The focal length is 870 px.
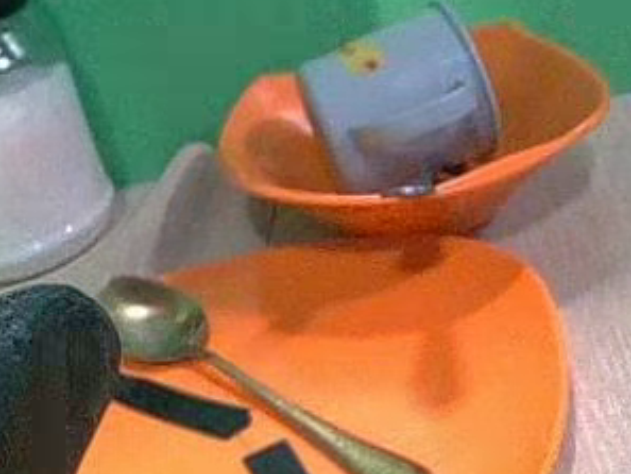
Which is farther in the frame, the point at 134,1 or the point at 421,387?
the point at 134,1

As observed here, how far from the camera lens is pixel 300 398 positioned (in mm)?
335

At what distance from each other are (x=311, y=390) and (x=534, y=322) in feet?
0.294

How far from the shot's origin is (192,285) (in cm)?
41.5

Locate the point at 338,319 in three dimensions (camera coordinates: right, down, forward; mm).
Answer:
(10, 36, 373)

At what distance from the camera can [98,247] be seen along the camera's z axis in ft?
1.600

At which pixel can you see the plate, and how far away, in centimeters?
(408, 394), 32.4 centimeters

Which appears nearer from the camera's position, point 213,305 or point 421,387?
point 421,387

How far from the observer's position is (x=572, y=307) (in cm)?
35.5

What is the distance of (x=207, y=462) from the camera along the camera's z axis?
315mm

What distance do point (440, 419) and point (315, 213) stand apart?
113 mm

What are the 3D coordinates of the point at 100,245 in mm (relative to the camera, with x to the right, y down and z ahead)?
(-121, 5, 490)

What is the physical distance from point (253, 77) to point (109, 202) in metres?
0.114

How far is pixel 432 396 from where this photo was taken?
320 millimetres

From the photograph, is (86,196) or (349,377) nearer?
(349,377)

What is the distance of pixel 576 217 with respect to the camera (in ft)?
1.358

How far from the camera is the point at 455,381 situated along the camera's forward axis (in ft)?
1.057

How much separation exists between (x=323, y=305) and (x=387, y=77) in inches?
4.38
